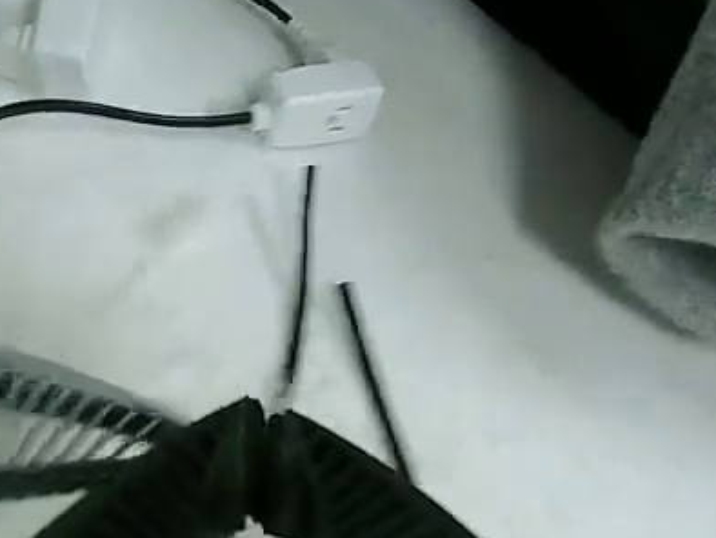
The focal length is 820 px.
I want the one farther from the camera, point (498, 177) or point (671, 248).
point (498, 177)

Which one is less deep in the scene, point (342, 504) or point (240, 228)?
point (342, 504)

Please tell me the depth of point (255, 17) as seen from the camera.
~37.7 centimeters

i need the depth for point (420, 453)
~28.4 centimeters

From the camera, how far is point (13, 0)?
~33.0 centimeters

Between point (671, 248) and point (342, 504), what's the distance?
~25.3 centimeters

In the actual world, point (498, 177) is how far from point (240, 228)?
~12.7 centimeters

